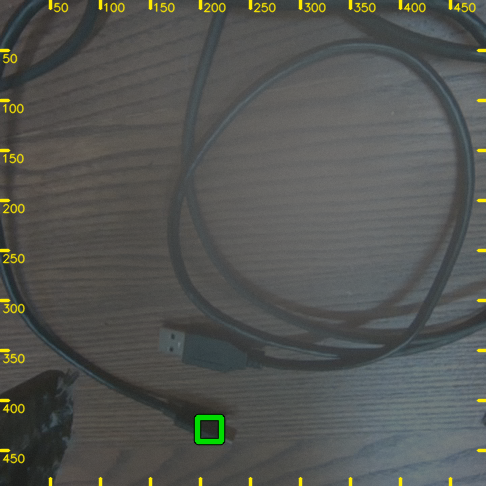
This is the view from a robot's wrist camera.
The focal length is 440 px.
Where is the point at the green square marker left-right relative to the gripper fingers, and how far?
Left by 3.8 cm.

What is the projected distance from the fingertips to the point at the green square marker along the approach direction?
7.8 cm.

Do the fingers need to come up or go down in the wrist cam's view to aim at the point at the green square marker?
Down.

